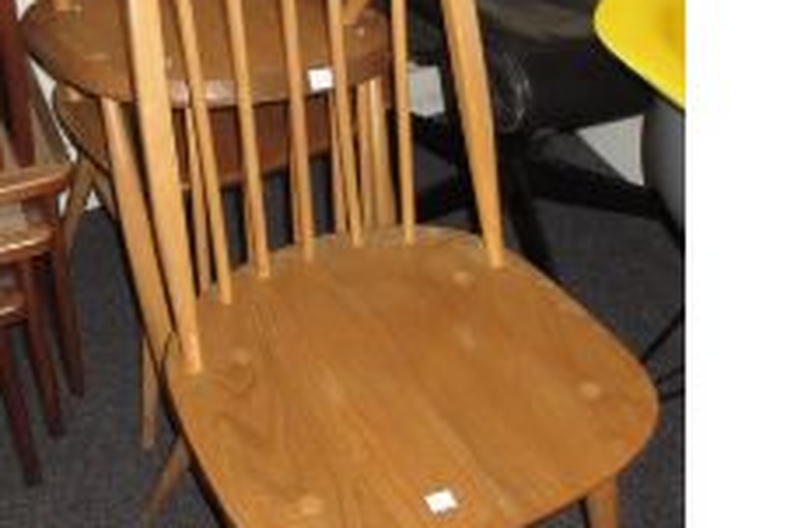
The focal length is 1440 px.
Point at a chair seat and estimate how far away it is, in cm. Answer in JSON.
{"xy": [403, 403], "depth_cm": 120.7}
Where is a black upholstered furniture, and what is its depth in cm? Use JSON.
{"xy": [512, 8], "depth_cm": 163.8}
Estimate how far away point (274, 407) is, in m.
1.20
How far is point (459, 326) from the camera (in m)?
1.29
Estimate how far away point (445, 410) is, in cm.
120.0
